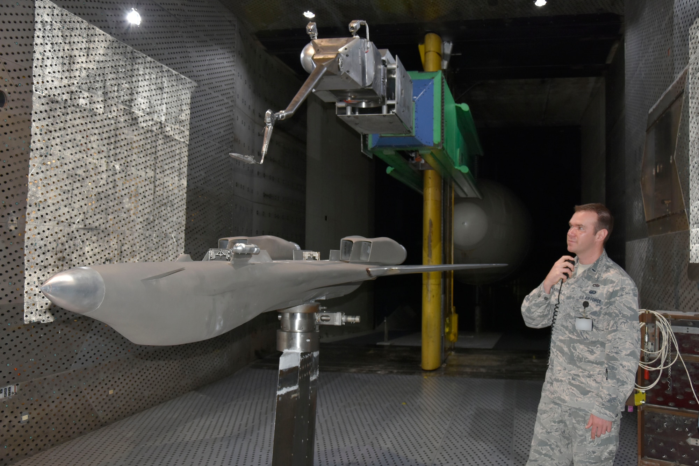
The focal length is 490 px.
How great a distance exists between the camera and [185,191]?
5027 mm

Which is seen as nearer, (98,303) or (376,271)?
(98,303)

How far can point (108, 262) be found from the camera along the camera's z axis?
4039mm

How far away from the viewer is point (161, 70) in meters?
4.70

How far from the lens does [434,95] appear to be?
5.22 metres

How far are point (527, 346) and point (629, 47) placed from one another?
4.79m

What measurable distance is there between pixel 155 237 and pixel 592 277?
3713 mm

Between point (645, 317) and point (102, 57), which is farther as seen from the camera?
point (102, 57)

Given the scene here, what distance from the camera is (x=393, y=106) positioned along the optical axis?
156 inches

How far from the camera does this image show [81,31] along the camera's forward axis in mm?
3793

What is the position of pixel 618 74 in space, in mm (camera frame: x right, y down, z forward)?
(3800, -2237, 6875)

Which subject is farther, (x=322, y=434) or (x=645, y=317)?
(x=322, y=434)

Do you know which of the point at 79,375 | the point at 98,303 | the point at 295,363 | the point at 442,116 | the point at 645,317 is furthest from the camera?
the point at 442,116

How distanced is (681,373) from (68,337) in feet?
14.1

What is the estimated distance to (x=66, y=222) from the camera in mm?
3678

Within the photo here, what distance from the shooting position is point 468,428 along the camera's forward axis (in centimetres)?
409

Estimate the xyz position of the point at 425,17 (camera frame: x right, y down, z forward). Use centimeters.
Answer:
(95, -267, 603)

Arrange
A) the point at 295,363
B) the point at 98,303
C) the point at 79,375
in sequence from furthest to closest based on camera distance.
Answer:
the point at 79,375 > the point at 295,363 > the point at 98,303

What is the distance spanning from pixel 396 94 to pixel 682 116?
2.09 meters

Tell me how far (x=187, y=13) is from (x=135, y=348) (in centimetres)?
345

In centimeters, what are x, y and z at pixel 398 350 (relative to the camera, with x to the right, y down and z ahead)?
(77, 186, 768)

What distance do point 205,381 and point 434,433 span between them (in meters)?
2.68

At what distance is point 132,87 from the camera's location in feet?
14.2
